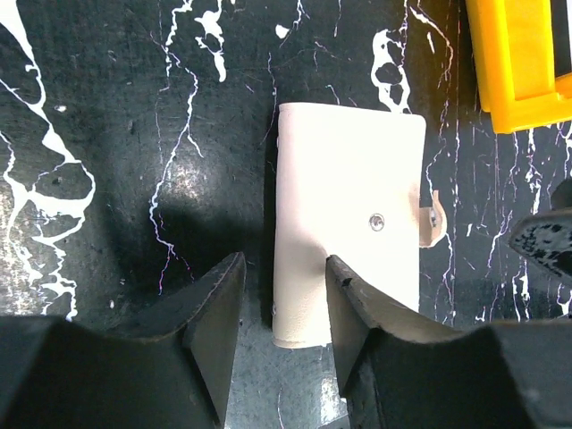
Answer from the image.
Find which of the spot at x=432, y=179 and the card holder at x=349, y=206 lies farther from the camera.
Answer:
The spot at x=432, y=179.
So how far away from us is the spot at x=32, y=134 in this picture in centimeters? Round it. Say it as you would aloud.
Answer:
Eleven centimetres.
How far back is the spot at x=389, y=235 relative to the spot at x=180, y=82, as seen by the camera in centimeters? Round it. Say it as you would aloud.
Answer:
Three centimetres.
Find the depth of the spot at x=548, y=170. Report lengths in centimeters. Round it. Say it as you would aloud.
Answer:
Twenty-five centimetres.
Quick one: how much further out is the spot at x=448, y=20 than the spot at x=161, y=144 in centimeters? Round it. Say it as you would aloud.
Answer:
Six centimetres.
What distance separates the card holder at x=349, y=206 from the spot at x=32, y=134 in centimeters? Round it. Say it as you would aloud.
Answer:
Twelve centimetres.
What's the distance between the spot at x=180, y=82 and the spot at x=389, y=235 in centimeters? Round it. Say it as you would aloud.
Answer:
Eleven centimetres.
